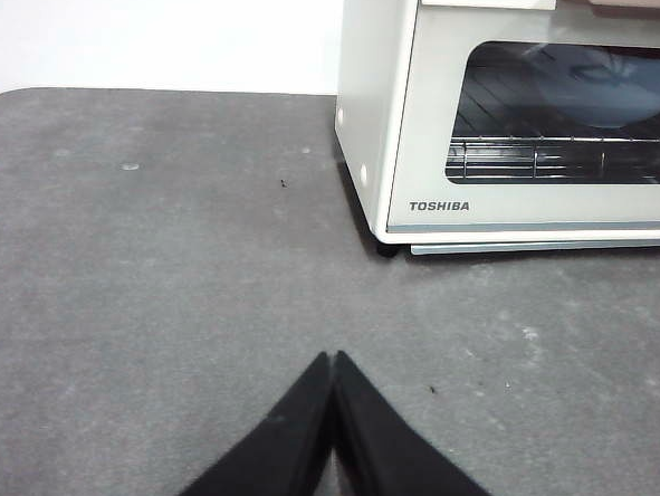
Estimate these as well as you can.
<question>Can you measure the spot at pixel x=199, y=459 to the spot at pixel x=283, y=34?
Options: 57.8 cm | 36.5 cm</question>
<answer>57.8 cm</answer>
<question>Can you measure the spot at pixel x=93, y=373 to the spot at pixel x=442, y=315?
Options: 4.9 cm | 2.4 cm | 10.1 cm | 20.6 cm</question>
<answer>20.6 cm</answer>
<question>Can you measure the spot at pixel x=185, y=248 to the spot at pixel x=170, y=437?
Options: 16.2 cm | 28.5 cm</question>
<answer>16.2 cm</answer>
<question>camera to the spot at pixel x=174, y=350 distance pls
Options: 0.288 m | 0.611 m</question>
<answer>0.288 m</answer>
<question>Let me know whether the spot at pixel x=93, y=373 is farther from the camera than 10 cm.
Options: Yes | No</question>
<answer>Yes</answer>
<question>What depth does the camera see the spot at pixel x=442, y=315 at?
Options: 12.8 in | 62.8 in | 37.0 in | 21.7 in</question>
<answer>12.8 in</answer>
